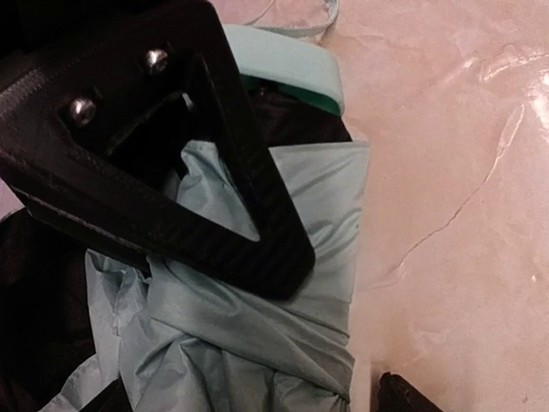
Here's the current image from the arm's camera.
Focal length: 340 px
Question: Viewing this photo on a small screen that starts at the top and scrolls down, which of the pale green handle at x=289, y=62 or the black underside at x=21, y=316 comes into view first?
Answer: the pale green handle

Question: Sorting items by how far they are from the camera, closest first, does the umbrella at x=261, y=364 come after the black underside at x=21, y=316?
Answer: no

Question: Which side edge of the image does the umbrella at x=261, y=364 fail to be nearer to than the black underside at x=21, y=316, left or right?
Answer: left

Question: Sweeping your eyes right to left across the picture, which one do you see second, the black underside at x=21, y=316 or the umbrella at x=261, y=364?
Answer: the black underside

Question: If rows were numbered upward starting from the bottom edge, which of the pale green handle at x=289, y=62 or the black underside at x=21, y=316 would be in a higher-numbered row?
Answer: the pale green handle

